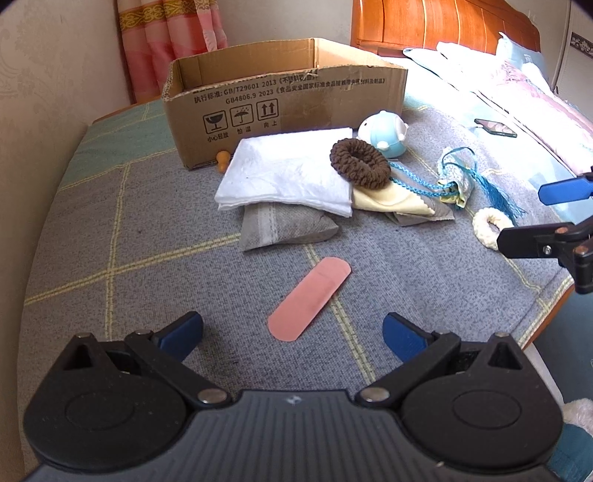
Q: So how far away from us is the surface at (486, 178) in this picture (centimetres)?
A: 23.6 cm from the camera.
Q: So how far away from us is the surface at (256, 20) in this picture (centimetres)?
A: 88.9 cm from the camera.
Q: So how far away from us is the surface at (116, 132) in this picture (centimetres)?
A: 32.0 cm from the camera.
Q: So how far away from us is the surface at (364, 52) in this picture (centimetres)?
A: 28.7 cm from the camera.
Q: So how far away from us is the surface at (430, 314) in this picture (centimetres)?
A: 15.2 cm from the camera.
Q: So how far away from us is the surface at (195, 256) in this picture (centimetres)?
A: 18.3 cm from the camera.
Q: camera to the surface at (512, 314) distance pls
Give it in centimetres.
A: It's about 14.3 cm away.
